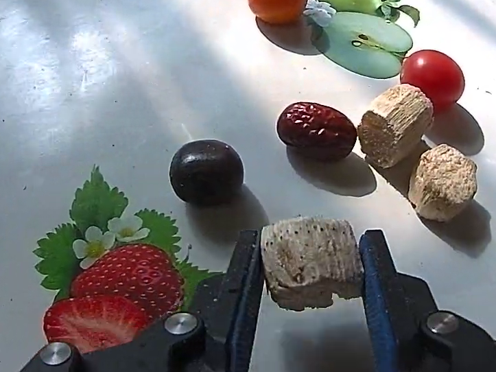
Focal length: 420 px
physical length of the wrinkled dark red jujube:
1.3 in.
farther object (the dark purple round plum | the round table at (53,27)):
The round table.
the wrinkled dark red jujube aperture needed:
0.9 in.
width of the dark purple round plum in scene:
1.1 in.
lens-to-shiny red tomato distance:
7.4 in.
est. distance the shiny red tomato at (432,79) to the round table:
8.4 in.
